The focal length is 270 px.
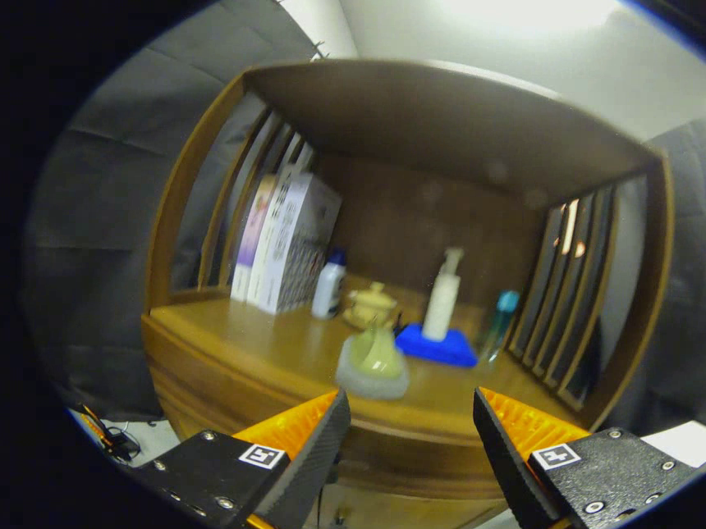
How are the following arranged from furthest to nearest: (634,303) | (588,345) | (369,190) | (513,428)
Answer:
1. (369,190)
2. (588,345)
3. (634,303)
4. (513,428)

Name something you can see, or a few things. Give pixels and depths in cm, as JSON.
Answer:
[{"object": "countertop", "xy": [248, 343], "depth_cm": 28.6}, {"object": "cabinet", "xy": [404, 466], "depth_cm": 17.0}]

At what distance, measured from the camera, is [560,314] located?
30.6 cm

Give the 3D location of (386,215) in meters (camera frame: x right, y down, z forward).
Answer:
(0.065, -0.115, 0.536)

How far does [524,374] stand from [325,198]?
0.462 meters

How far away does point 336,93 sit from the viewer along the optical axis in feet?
0.962

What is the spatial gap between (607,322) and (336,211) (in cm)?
49.4

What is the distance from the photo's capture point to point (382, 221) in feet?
1.763

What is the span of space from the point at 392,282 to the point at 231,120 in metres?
0.929

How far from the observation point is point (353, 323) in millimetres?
430

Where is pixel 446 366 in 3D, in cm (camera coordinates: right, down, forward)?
(12.1, 15.8, 32.3)

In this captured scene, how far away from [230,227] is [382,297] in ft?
0.908

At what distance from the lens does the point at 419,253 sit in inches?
20.45

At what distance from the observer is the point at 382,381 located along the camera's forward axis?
0.224 m

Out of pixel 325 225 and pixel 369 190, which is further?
pixel 369 190

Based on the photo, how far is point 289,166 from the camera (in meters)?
0.410

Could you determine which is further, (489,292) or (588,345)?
(489,292)

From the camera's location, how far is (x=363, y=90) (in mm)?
272
